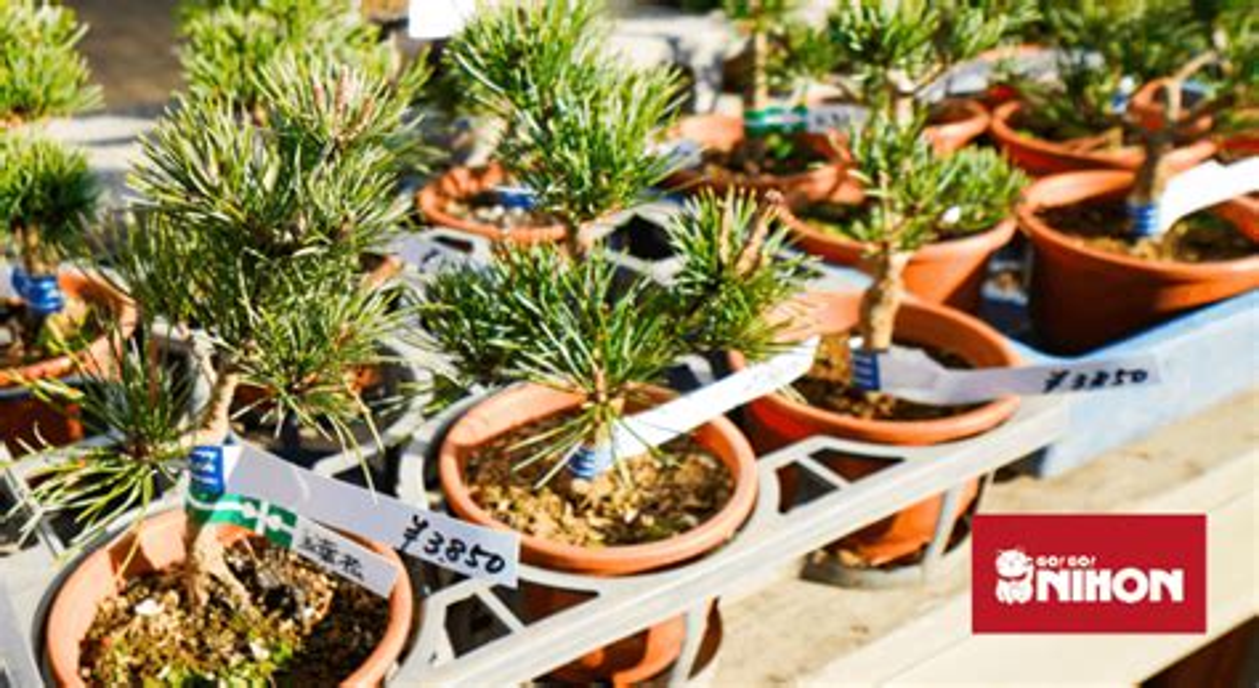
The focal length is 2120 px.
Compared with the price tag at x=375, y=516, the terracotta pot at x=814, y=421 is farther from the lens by 12.5 centimeters.
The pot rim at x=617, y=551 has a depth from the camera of 78.3 centimeters.
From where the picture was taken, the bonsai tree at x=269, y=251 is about 69.7 centimeters away.
